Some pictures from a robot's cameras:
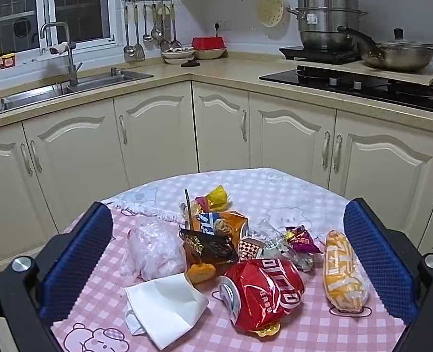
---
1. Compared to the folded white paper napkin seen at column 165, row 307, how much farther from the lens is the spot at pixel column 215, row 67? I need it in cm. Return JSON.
{"estimate_cm": 119.0}
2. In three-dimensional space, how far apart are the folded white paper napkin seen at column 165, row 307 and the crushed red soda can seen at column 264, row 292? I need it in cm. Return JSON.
{"estimate_cm": 11.9}
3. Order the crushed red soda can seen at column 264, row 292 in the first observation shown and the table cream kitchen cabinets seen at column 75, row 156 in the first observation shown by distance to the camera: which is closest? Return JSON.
{"estimate": "crushed red soda can"}
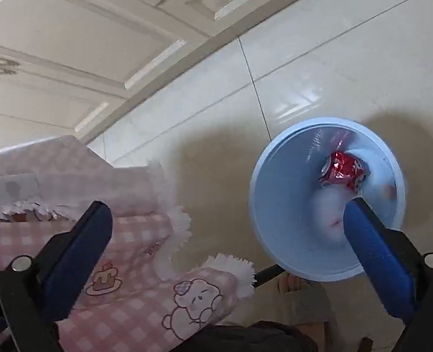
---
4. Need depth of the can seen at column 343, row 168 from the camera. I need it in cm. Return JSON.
{"estimate_cm": 54.7}
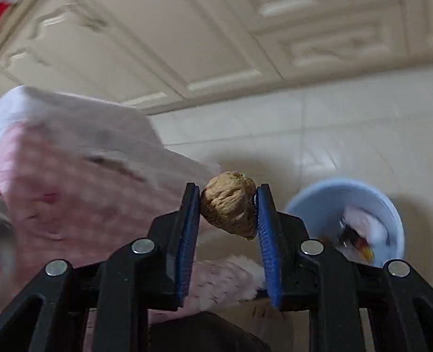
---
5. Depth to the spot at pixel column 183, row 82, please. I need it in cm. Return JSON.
{"estimate_cm": 100.0}
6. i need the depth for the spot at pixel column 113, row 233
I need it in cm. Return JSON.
{"estimate_cm": 33.4}
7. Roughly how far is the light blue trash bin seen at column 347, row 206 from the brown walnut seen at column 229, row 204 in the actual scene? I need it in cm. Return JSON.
{"estimate_cm": 58.8}
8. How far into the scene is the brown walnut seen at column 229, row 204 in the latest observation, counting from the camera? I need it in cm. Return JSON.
{"estimate_cm": 12.2}
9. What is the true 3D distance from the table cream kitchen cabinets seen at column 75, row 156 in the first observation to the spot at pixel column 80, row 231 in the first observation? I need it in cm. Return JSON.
{"estimate_cm": 123.4}
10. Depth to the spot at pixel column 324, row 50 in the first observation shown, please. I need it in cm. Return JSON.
{"estimate_cm": 105.2}
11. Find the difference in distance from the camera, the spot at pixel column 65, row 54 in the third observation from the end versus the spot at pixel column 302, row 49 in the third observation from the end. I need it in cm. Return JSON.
{"estimate_cm": 31.5}
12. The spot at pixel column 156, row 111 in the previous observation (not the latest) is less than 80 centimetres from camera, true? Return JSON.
{"estimate": false}
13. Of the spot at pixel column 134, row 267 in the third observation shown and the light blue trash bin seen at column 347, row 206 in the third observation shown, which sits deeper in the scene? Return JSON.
{"estimate": "light blue trash bin seen at column 347, row 206 in the third observation shown"}
